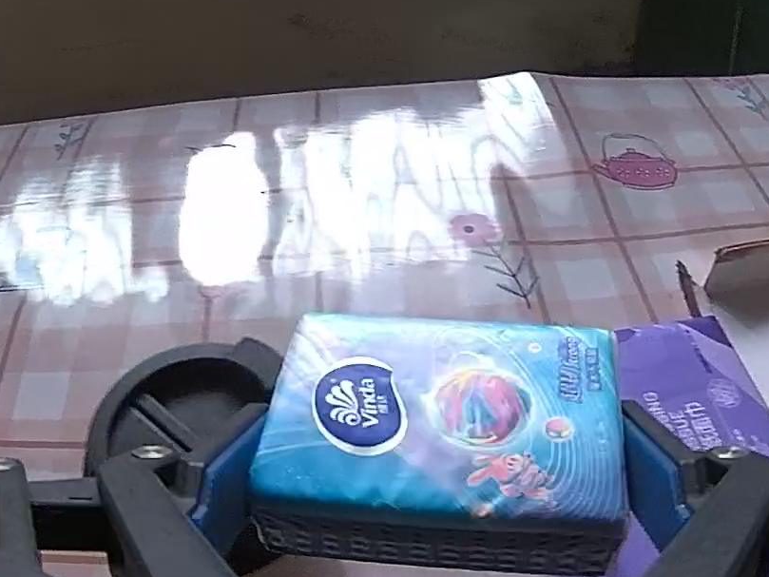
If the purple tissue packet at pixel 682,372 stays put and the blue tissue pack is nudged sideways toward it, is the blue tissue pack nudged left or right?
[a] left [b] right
b
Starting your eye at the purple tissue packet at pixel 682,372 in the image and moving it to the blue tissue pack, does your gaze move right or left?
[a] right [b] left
b
